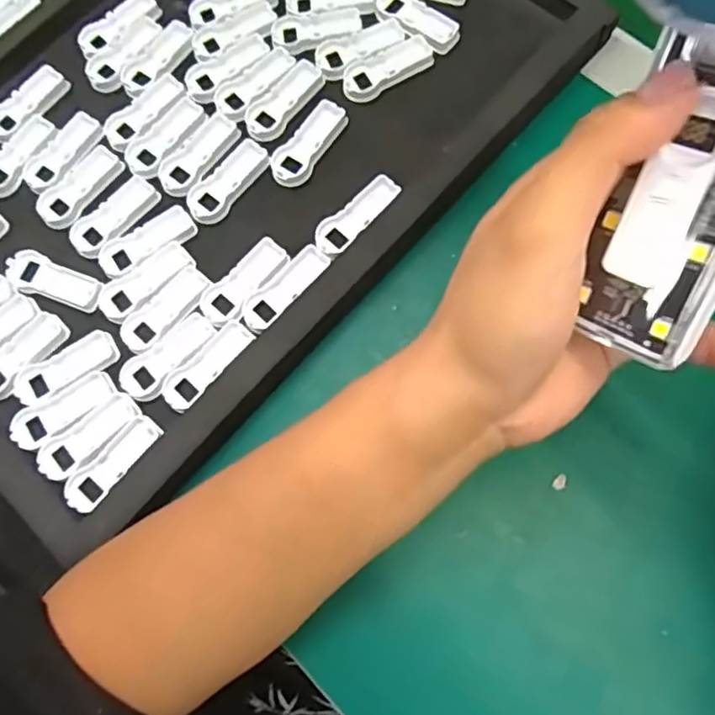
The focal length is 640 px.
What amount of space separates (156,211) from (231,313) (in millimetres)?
81

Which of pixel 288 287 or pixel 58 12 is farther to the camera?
pixel 58 12

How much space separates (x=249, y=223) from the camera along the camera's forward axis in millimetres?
364

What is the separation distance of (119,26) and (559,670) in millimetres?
447

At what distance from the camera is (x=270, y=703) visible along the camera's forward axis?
433 mm

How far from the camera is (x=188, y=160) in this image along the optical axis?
376 mm

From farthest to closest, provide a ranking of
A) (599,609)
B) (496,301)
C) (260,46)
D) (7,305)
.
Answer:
(260,46) → (7,305) → (599,609) → (496,301)

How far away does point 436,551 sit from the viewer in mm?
321

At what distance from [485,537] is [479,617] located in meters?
0.041

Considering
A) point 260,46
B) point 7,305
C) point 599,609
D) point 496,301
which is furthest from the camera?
point 260,46

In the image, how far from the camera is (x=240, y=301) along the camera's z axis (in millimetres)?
347

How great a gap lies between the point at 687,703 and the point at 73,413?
0.332 meters

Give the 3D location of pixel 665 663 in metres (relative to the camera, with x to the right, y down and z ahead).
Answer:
(0.144, 0.143, 0.299)

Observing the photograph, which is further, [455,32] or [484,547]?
[455,32]

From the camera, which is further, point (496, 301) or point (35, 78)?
point (35, 78)

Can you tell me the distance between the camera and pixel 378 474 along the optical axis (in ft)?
0.767

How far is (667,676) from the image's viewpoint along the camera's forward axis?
0.975 feet

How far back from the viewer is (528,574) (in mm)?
316

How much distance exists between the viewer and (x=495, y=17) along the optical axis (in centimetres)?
38.4

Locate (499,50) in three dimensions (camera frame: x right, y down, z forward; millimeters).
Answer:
(84, -182, 379)

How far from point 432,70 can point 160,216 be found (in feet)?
0.605

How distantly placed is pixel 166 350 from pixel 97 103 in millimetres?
168

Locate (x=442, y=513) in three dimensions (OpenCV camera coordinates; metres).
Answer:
(0.043, 0.078, 0.319)
